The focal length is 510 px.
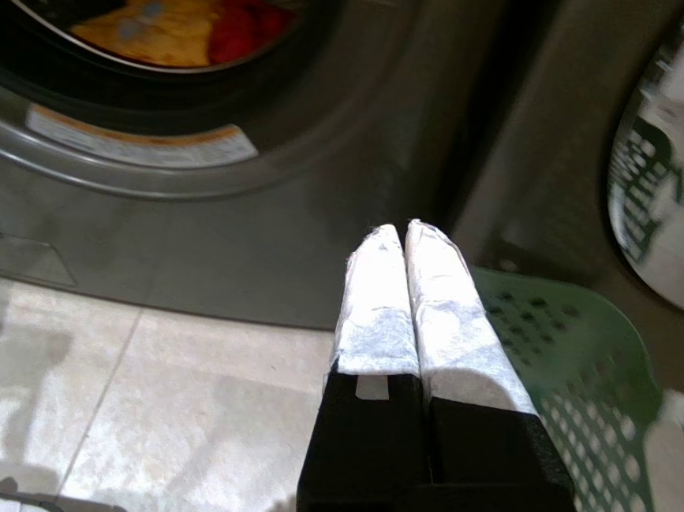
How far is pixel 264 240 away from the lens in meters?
0.665

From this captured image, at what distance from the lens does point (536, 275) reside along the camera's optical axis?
607 millimetres

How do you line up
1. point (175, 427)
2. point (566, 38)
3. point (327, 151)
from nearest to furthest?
point (566, 38) → point (327, 151) → point (175, 427)

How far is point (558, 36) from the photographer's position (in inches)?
14.94

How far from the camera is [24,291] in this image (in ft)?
2.720

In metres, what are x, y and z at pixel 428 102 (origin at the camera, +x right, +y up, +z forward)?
(0.081, 0.143, 0.469)

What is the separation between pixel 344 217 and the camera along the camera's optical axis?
62.5cm

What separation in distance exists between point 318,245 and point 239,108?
0.209m

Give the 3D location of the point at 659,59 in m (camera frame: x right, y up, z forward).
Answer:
(0.235, 0.146, 0.367)

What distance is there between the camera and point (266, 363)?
0.825 metres

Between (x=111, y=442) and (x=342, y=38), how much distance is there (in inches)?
24.41

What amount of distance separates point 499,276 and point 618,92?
0.875 feet

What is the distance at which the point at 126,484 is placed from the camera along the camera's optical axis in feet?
2.272

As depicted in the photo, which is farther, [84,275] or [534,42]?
[84,275]

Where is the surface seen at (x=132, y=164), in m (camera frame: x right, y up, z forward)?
(-0.237, 0.104, 0.586)

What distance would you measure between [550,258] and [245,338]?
0.493m

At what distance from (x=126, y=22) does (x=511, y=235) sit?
0.539m

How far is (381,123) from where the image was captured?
49.8cm

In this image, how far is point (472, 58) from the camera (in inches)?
17.13

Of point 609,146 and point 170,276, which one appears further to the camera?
point 170,276

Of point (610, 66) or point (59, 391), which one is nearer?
point (610, 66)

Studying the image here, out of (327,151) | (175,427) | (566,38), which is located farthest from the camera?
(175,427)

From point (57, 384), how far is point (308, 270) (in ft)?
1.342
